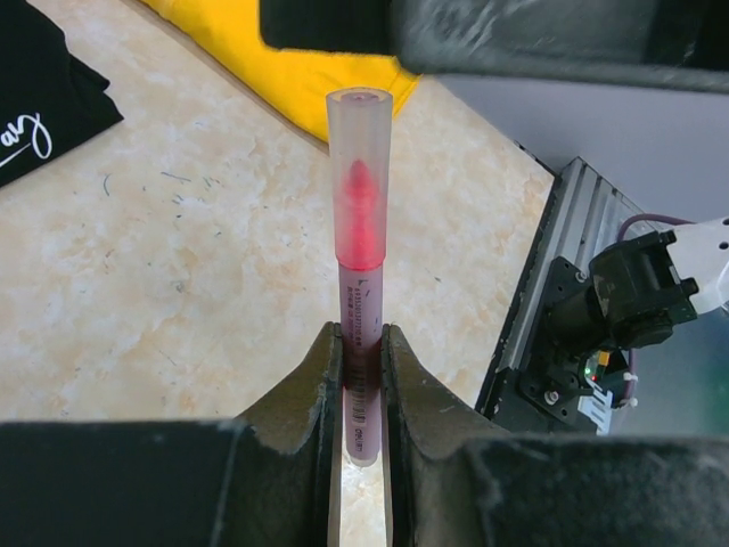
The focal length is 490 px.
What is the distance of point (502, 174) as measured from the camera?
2.049 feet

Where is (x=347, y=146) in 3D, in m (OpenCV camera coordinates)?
(-0.003, -0.025, 0.099)

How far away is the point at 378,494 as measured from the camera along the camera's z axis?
0.373m

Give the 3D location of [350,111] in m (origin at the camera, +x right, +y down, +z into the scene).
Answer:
(-0.003, -0.031, 0.095)

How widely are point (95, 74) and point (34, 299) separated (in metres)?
0.201

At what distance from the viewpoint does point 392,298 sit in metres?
0.461

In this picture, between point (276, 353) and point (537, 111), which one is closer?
point (276, 353)

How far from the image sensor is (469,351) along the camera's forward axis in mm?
474

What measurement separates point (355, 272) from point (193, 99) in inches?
16.23

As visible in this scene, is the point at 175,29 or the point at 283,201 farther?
the point at 175,29

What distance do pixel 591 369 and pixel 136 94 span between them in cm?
52.7

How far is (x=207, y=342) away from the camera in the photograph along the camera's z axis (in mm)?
367

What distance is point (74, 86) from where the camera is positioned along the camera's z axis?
1.259 ft

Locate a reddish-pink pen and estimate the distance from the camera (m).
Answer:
[362,309], 0.123 m

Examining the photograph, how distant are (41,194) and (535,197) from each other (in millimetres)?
537

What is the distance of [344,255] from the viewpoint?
115 millimetres

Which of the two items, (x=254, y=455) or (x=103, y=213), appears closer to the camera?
(x=254, y=455)

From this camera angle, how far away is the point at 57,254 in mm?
346

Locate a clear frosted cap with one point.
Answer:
[360,149]
